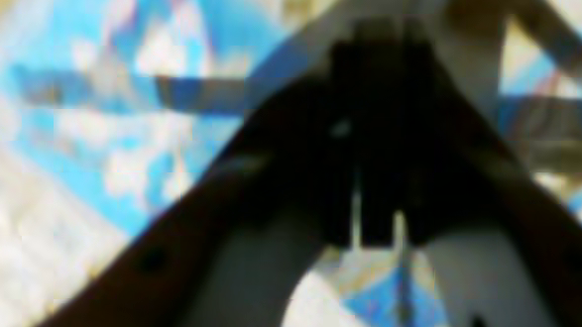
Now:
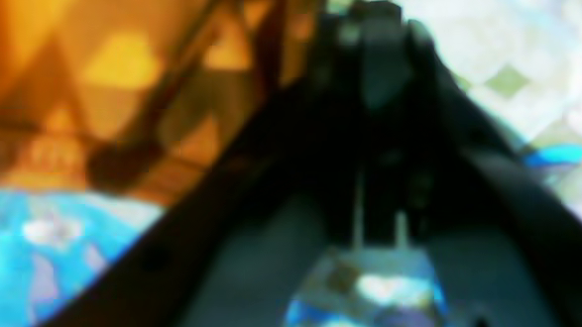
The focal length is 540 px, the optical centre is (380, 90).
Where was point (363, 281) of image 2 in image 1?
hidden
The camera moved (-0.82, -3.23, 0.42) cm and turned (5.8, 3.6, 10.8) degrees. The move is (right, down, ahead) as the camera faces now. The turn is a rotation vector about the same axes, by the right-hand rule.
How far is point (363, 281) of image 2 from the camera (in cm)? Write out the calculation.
Match in image 1: hidden, so can't triangulate
Estimated depth ≈ 12.7 cm
